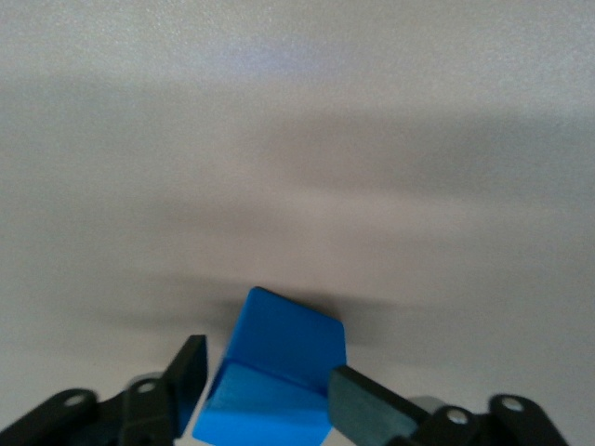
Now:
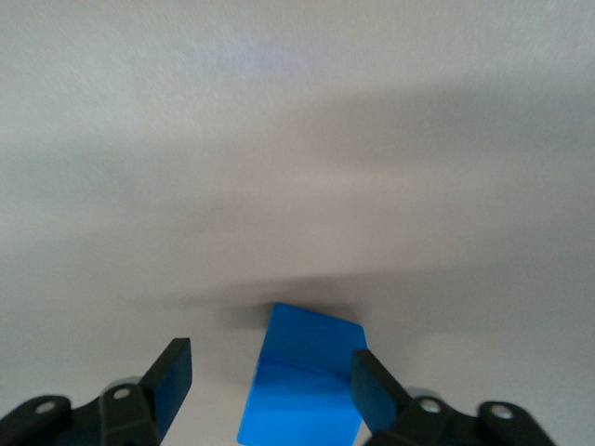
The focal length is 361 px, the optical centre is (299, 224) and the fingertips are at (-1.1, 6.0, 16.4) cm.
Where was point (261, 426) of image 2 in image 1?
[221, 431]
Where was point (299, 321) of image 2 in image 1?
[277, 313]
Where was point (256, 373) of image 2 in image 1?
[218, 372]
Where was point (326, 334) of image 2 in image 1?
[305, 330]
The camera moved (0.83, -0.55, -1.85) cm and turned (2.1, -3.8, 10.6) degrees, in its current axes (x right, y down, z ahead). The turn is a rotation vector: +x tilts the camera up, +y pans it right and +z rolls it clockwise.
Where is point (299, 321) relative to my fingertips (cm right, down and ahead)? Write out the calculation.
In image 1: (277, 313)
Lens distortion: small
Corrected for the turn = (277, 313) rotated by (-2.1, 3.8, -10.6) degrees = (319, 327)
Shift in x = 319 − 299 = 20 px
Pixels from centre = 319 − 299 = 20 px
Depth = (focal length × move right − pixels from centre × move ahead) ÷ shift = (361 × 0.83 − 20 × (-1.85)) ÷ 20 = (299.63 − (-37)) ÷ 20 = 336.63 ÷ 20 = 16.8 cm
Right of the camera = (x − centre x) × depth ÷ focal length = (299 − 299) × 16.8 ÷ 361 = 0.0 cm
Down from the camera = (y − centre y) × depth ÷ focal length = (321 − 224) × 16.8 ÷ 361 = 4.5 cm
Offset = (right, down, depth) − fingertips = (0.0, 4.5, 16.8) − (-1.1, 6.0, 16.4) = (1.1, -1.5, 0.4) cm
Between the fingers? maybe
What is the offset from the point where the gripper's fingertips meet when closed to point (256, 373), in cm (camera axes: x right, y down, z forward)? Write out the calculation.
In image 1: (218, 372)
Lens distortion: too large to triangulate
Depth by eye ≈ 14.4 cm
Right of the camera = (x − centre x) × depth ÷ focal length = (256 − 299) × 14.4 ÷ 361 = -1.7 cm
Down from the camera = (y − centre y) × depth ÷ focal length = (373 − 224) × 14.4 ÷ 361 = 5.9 cm
Offset = (right, down, depth) − fingertips = (-1.7, 5.9, 14.4) − (-1.1, 6.0, 16.4) = (-0.6, -0.1, -2.0) cm
Between the fingers? yes
